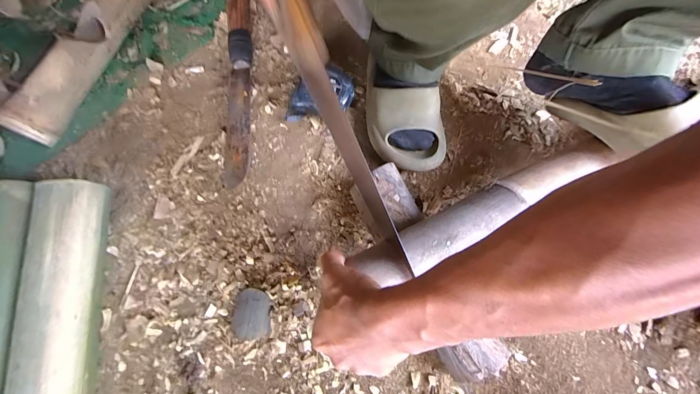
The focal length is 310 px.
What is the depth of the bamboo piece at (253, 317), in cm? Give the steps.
Opposite edges: (250, 288), (250, 340)
Physical span ≈ 7.1 cm
Apparent span = 340 - 288 = 52 px
Depth = focal length · physical span / apparent span = 310 · 7.1 / 52 = 42.3 cm
